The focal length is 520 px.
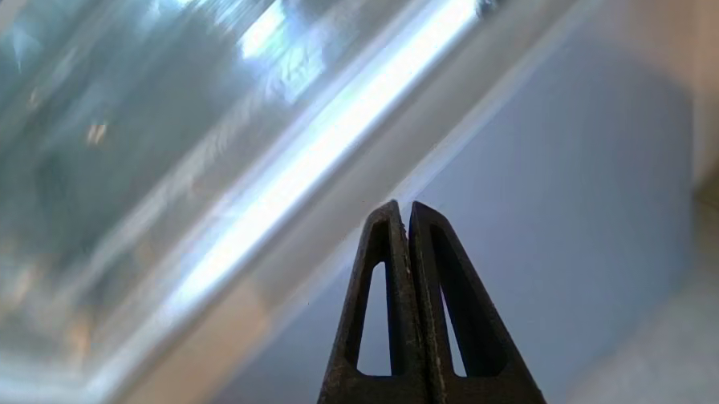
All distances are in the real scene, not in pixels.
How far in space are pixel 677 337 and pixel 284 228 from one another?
0.81 metres

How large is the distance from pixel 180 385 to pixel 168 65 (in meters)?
0.22

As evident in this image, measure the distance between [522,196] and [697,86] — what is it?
0.22 meters

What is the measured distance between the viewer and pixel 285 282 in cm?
36.7

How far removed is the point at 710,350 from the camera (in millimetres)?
845

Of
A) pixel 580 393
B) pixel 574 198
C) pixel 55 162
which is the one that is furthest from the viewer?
pixel 580 393

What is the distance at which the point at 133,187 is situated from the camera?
360mm

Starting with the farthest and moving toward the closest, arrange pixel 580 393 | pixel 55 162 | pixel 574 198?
pixel 580 393
pixel 574 198
pixel 55 162

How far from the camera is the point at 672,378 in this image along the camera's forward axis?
2.797ft

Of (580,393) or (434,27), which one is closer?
(434,27)

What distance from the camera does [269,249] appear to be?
386mm

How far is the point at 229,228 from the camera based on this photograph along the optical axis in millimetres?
374

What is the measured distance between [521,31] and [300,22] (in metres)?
0.15

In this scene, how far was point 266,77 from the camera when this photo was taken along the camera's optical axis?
36.3cm

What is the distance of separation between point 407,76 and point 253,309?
0.660 ft

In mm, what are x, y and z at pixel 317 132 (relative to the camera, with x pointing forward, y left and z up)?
(366, 30, 48)

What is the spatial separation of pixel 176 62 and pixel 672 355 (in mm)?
909

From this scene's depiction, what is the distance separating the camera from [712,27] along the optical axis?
1.495 feet

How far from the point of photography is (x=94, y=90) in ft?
1.10

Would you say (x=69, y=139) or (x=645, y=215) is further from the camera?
(x=645, y=215)

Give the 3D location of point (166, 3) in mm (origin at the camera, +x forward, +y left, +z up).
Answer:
(331, 120, 123)

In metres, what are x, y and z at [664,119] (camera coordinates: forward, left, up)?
(0.497, -0.290, 0.078)
